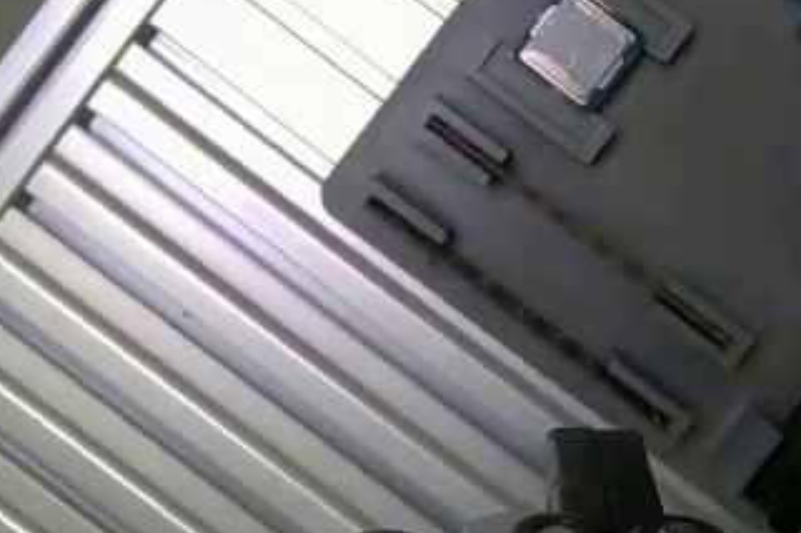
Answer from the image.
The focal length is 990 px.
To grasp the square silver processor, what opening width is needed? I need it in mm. It measures about 35 millimeters.
